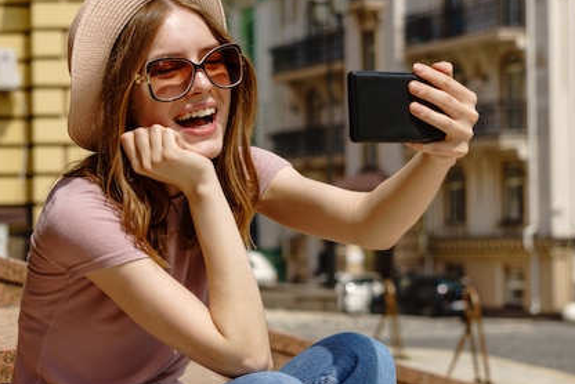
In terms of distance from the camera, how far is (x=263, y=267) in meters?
34.0

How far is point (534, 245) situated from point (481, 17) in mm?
6250

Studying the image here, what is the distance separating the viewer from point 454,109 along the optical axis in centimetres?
278

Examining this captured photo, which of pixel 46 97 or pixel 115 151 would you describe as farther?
pixel 46 97

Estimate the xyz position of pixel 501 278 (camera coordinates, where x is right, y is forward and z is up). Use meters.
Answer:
(5.54, 36.59, -2.24)

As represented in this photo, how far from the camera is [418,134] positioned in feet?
9.10

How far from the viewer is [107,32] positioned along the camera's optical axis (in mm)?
2769

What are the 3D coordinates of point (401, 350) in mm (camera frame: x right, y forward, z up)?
(1175, 14514, -1631)

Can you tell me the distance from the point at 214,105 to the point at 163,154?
0.23 m

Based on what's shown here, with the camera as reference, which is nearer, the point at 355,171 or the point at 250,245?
the point at 250,245

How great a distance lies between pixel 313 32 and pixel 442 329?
22788 millimetres

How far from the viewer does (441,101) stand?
276 cm

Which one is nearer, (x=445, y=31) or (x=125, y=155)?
(x=125, y=155)

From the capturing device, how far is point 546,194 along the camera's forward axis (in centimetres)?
3578

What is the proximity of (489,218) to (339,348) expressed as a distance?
3484 cm

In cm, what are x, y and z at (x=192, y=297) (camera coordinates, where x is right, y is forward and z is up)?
(-18, 263, -20)

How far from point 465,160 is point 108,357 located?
35.4 m

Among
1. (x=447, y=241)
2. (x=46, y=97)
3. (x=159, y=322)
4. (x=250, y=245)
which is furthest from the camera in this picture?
(x=447, y=241)

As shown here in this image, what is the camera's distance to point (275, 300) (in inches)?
1037

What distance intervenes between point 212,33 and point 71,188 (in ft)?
1.46

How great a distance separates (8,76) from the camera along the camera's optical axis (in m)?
16.0

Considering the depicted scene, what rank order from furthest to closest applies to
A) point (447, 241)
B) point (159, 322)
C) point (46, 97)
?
point (447, 241) > point (46, 97) > point (159, 322)

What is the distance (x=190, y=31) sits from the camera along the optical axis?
2.82 m
